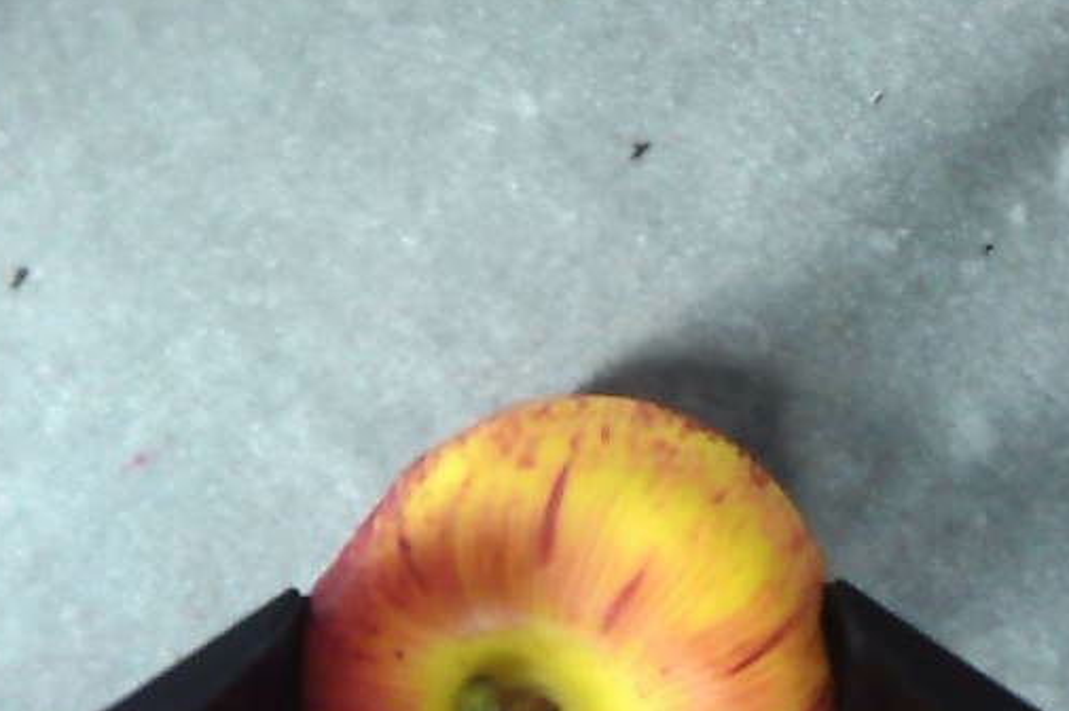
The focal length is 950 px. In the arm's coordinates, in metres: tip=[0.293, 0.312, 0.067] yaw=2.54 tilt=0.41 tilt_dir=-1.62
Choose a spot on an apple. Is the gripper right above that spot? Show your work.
Apple: pixel (568, 695)
Spot straight below the gripper: (570, 619)
Offset right in the image ≈ 0.005 m
Offset up in the image ≈ -0.002 m
Image right, in the arm's axes = (cos(yaw), sin(yaw)) = (cos(2.54), sin(2.54)) = (-0.824, 0.566)
Image up, in the arm's axes = (-sin(yaw), cos(yaw)) = (-0.566, -0.824)
Move = offset right · image right + offset up · image up = 0.005 · (-0.824, 0.566) + (-0.002) · (-0.566, -0.824) = (-0.003, 0.004) m
Target = tip + move = (0.293, 0.312) + (-0.003, 0.004) = (0.290, 0.316) m
Length of the move = √((-0.003)² + 0.004²) = 0.005 m
Lined up (within 0.02 m)? 0.005 < 0.02, so yes
